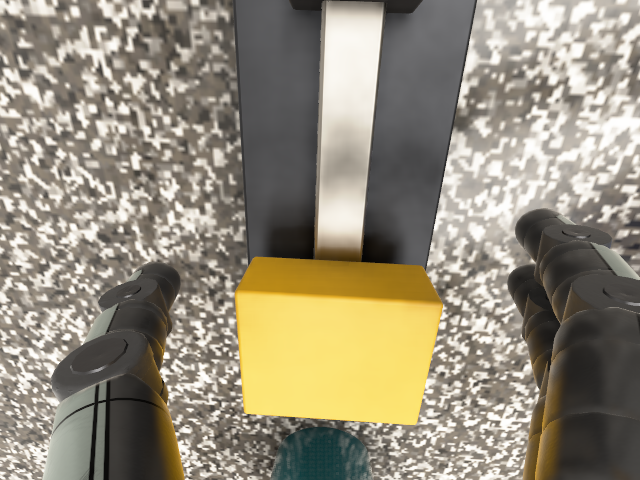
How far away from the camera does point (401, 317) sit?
0.128 metres

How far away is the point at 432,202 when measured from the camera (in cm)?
16.0

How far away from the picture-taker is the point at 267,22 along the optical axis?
0.133 metres

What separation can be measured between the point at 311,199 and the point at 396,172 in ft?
0.144

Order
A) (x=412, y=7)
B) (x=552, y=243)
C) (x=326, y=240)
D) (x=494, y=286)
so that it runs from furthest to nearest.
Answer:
(x=494, y=286) → (x=326, y=240) → (x=412, y=7) → (x=552, y=243)

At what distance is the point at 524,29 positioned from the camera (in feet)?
0.513

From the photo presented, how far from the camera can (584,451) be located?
0.039 metres

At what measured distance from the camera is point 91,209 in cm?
20.4

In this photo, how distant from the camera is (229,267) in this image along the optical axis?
21.6cm

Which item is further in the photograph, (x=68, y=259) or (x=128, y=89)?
(x=68, y=259)

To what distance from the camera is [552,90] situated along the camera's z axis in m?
0.166

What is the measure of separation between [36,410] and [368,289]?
337mm

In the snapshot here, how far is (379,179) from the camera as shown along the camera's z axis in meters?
0.156

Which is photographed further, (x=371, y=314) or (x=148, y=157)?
(x=148, y=157)

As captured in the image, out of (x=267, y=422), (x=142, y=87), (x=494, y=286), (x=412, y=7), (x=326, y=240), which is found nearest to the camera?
(x=412, y=7)

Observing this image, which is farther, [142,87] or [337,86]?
[142,87]

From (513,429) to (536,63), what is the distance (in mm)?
272

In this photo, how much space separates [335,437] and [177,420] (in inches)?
5.46

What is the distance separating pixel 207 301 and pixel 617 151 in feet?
0.879

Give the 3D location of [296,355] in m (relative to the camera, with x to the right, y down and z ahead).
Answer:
(-0.010, 0.050, 0.138)

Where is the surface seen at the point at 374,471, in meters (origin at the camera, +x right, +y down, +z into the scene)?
(0.050, 0.214, 0.293)

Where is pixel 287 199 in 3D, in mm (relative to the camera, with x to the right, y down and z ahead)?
(-17, -21, 162)

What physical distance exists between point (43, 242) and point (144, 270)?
0.151 m
